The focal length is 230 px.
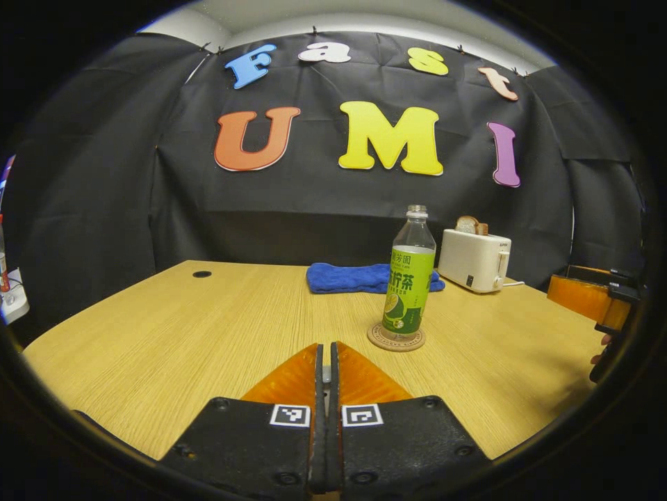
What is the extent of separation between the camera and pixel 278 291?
1.557ft

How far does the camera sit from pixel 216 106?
63.0cm

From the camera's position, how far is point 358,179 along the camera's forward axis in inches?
25.92

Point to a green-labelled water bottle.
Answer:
(410, 292)

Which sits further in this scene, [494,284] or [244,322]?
[494,284]

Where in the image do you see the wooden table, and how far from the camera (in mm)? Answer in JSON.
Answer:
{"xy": [193, 334], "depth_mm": 260}

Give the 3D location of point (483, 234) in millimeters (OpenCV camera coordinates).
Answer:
(383, -47, 474)

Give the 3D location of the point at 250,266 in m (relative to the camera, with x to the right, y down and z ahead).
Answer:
(-0.264, 0.059, 0.669)

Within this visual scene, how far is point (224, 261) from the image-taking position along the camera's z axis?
72.1 centimetres

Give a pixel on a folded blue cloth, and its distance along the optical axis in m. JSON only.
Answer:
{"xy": [360, 277], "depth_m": 0.530}

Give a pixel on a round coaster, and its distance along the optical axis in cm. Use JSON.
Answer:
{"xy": [396, 339], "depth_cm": 28.4}

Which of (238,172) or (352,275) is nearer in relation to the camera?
(352,275)

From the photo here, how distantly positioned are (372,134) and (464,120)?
0.381 meters

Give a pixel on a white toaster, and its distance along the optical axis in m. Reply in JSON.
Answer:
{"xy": [474, 261], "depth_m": 0.457}

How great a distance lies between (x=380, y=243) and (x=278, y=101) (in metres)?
0.714

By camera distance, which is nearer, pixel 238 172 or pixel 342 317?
pixel 342 317

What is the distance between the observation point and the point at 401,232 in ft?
0.911

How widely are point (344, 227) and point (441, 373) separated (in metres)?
0.538

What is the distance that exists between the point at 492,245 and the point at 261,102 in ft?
3.058

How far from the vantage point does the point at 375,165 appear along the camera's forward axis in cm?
65.1

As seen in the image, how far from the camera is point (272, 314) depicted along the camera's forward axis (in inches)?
14.33

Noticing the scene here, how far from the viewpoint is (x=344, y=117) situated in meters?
0.633
